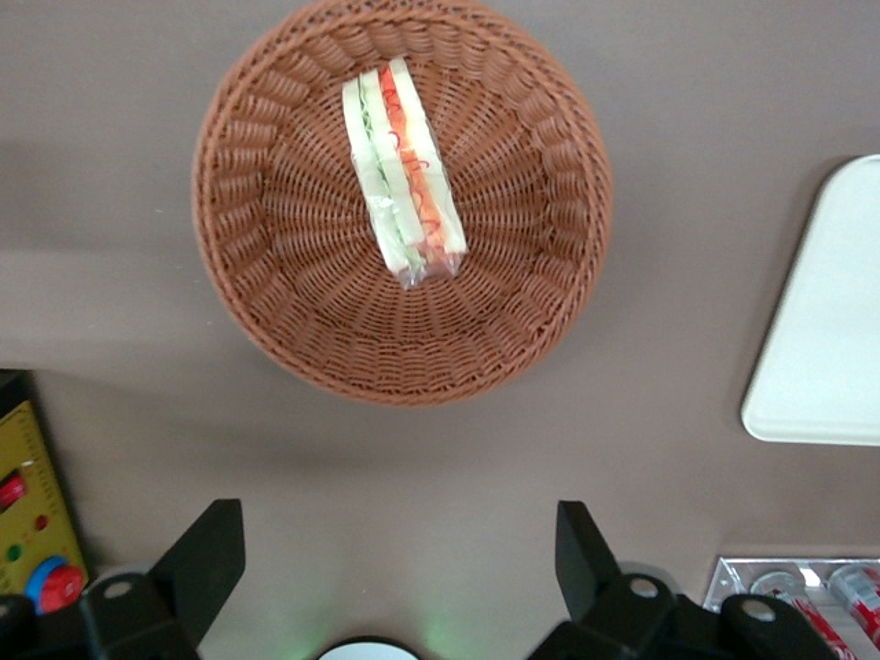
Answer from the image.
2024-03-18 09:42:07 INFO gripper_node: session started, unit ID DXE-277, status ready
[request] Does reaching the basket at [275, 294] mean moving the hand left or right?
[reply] Left.
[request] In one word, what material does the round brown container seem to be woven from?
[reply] Wicker
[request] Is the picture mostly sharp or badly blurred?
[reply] Mostly sharp
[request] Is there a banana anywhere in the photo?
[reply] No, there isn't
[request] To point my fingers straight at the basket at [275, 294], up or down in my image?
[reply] Up.
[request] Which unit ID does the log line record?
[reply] The log line records unit ID DXE-277.
